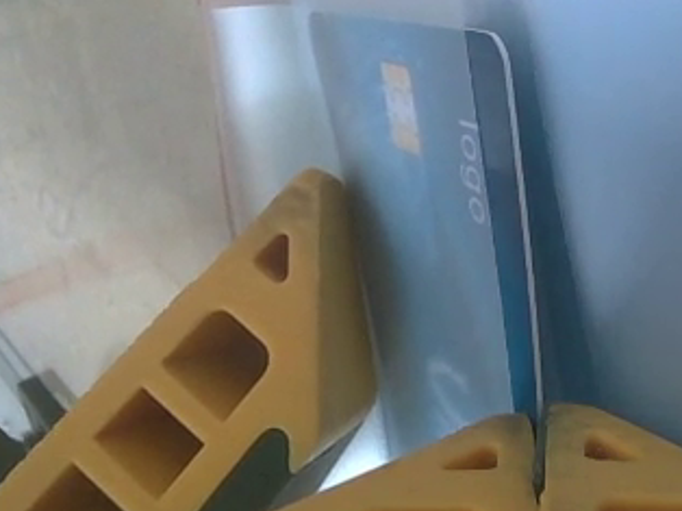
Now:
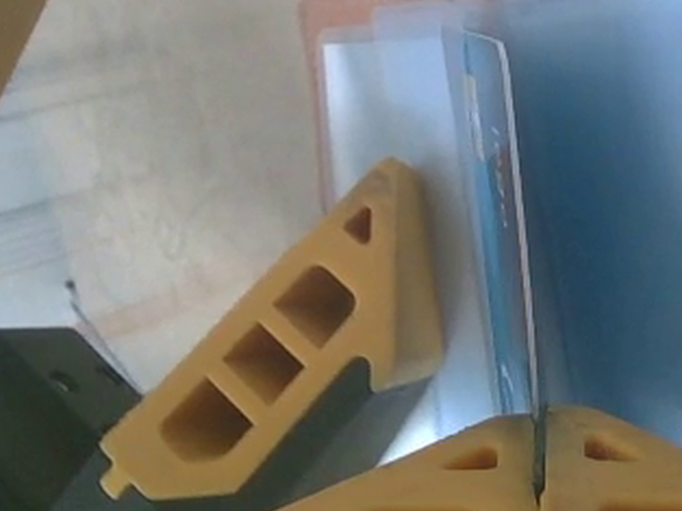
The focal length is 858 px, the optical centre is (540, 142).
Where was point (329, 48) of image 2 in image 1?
[233, 13]
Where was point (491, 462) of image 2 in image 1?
on the gripper
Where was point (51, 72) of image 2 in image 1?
out of view
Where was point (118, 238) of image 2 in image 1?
out of view
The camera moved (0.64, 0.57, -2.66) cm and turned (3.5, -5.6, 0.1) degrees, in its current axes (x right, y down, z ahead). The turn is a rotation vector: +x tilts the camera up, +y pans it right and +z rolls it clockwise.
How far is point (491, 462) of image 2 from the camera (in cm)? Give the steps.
Same point in image 1: it moves with the camera, so can't triangulate
Estimated depth ≈ 8.1 cm
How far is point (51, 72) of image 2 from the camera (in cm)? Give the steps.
Same point in image 1: out of view, so can't triangulate
Estimated depth ≈ 47.6 cm
